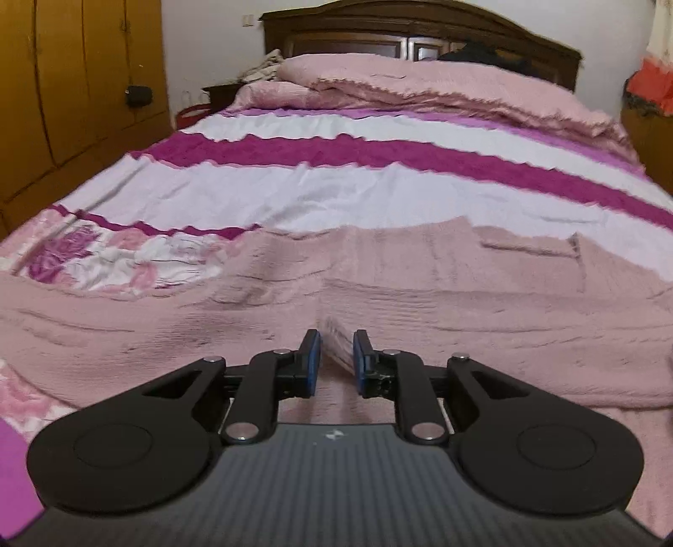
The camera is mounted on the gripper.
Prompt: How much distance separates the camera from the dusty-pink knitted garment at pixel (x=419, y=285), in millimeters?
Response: 240 mm.

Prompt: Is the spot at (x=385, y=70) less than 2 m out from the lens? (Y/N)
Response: Y.

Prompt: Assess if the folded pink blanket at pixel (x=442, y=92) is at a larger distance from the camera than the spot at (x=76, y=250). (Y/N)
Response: Y.

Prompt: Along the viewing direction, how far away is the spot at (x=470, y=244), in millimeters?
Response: 282 mm.

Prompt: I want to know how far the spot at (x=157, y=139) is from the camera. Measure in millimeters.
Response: 2067 mm.

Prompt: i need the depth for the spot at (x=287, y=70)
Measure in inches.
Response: 47.0 in.

